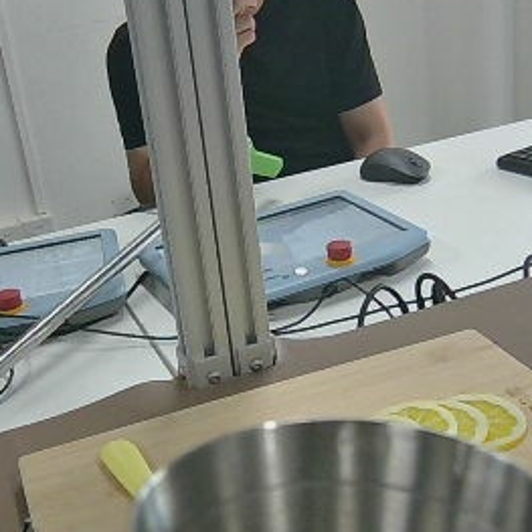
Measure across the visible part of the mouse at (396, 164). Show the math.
Physical size ≈ 9.9 cm
Opposite edges: (361, 164), (429, 164)
Apparent size = 429 − 361 = 68 px
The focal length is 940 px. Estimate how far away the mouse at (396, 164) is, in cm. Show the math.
Depth = focal length × physical size / apparent size = 940 × 9.9 / 68 = 136.9 cm
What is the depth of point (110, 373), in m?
0.931
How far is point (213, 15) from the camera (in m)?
0.574
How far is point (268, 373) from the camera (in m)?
0.665
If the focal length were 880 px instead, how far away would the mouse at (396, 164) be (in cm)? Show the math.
Depth = focal length × physical size / apparent size = 880 × 9.9 / 68 = 128.1 cm
